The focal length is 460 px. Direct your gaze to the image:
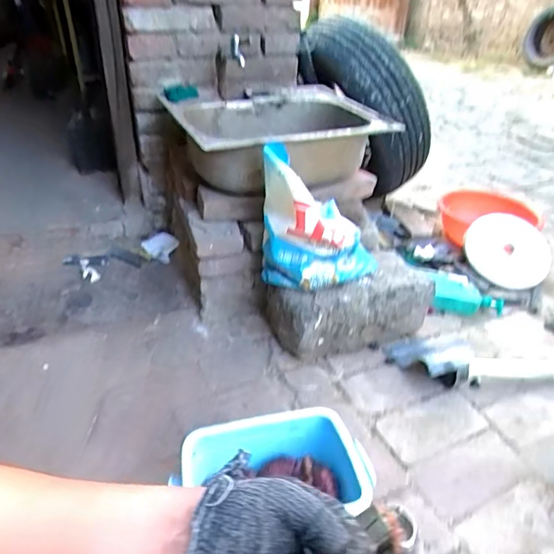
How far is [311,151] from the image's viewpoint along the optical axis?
1.079 meters

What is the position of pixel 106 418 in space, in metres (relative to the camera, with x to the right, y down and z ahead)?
(-0.359, 0.298, 0.966)

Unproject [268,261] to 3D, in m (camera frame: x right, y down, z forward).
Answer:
(-0.019, -0.035, 1.060)

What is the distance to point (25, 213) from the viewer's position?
216.3 cm

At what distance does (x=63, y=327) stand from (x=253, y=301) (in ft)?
1.602

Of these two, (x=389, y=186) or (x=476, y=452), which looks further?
(x=389, y=186)

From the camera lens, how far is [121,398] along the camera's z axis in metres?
1.004

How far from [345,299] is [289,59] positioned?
0.816 meters

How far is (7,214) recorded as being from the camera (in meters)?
2.146

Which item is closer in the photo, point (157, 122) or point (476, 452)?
point (476, 452)

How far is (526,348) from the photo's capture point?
112.3 cm

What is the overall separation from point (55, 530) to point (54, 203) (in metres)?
2.133

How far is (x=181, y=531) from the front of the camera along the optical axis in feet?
0.965

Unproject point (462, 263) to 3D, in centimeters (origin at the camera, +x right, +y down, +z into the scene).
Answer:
(57.7, -4.3, 142.7)

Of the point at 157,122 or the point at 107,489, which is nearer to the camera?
the point at 107,489

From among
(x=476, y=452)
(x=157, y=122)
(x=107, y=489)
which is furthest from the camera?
(x=157, y=122)

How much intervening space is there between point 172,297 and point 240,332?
23.4 centimetres

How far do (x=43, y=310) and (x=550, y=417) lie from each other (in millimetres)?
1230

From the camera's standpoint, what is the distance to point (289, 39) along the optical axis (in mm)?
1326

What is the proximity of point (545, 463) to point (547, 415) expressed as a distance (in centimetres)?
11.3

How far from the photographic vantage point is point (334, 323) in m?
1.025

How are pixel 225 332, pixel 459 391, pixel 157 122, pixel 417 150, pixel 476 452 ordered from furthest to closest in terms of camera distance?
pixel 417 150 > pixel 157 122 > pixel 225 332 > pixel 459 391 > pixel 476 452

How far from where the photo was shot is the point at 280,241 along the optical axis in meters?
1.012
